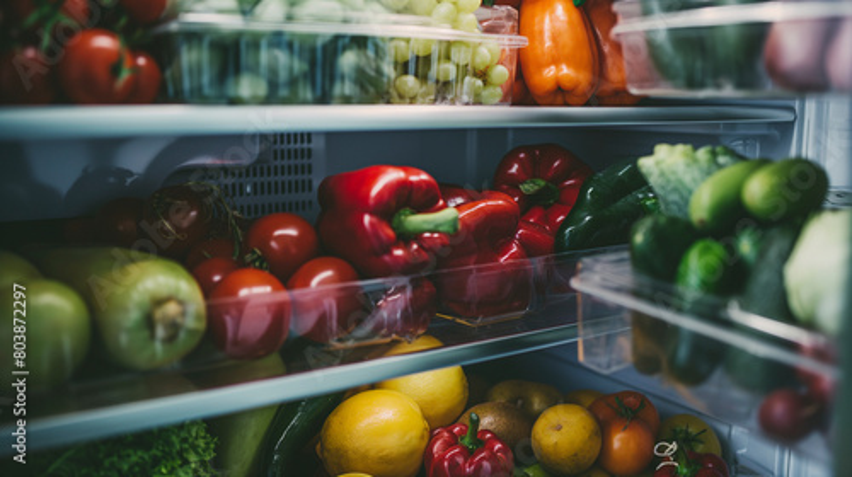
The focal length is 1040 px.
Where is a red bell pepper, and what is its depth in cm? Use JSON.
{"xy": [384, 220], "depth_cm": 76.5}
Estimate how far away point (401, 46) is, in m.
0.72
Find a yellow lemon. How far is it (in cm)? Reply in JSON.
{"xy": [435, 394], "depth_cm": 87.8}
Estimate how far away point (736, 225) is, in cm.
64.9
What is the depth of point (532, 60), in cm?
85.7
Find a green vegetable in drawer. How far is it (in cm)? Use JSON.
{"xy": [132, 302], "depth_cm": 63.5}
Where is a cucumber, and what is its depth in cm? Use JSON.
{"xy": [765, 305], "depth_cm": 60.2}
